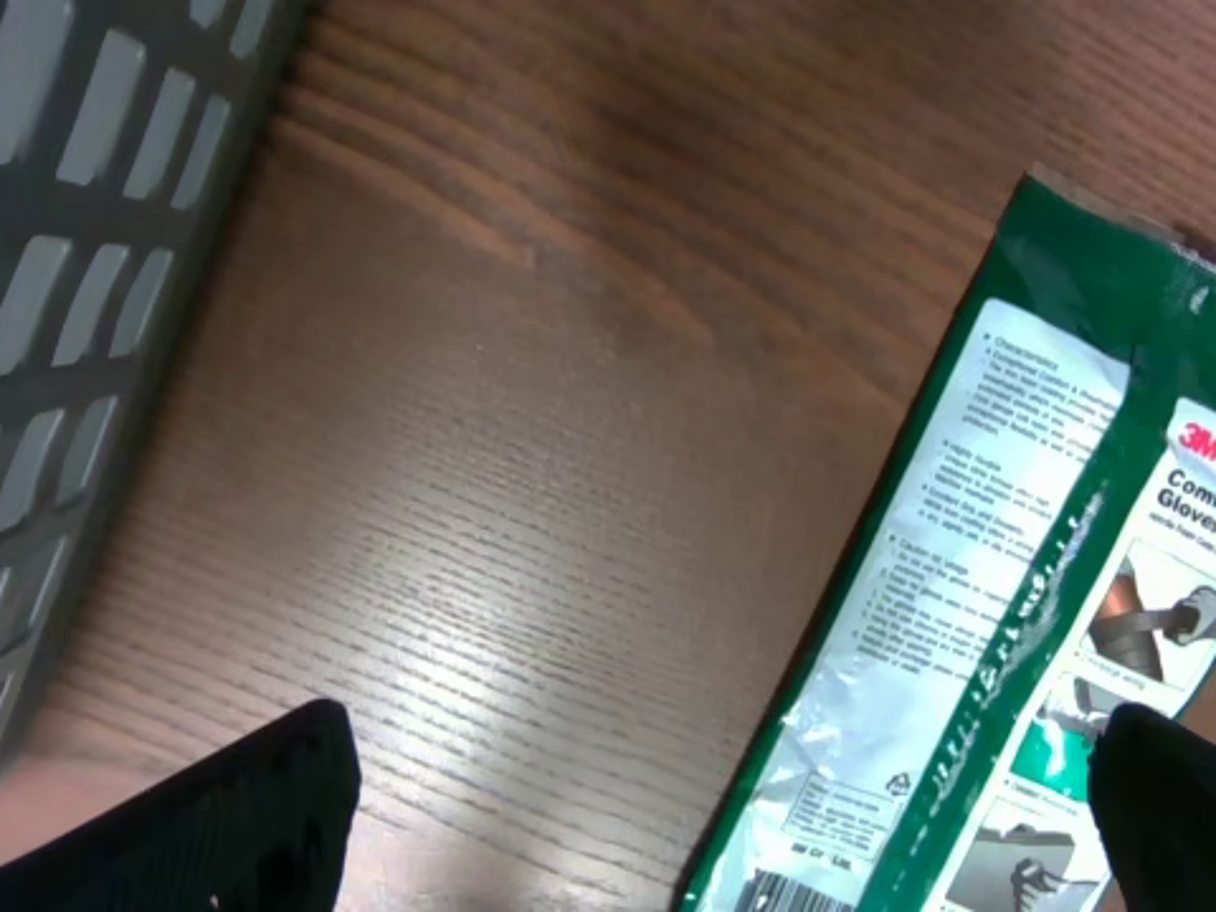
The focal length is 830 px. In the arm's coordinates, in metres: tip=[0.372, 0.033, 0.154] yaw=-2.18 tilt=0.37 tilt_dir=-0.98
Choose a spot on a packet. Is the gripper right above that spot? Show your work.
Packet: pixel (1136, 409)
Spot straight below the gripper: (641, 509)
Gap right in the image ≈ 0.155 m
Gap up in the image ≈ 0.033 m
Image right, in the arm's axes = (cos(yaw), sin(yaw)) = (cos(-2.18), sin(-2.18)) = (-0.572, -0.820)
Image up, in the arm's axes = (-sin(yaw), cos(yaw)) = (0.820, -0.572)
Move = gap right × image right + gap up × image up = 0.155 × (-0.572, -0.820) + 0.033 × (0.820, -0.572) = (-0.062, -0.146) m
Goal = tip + move = (0.372, 0.033) + (-0.062, -0.146) = (0.310, -0.113) m
Distance to move = √((-0.062)² + (-0.146)²) = 0.159 m
Lined up (within 0.02 m)? 0.159 ≥ 0.02, so no
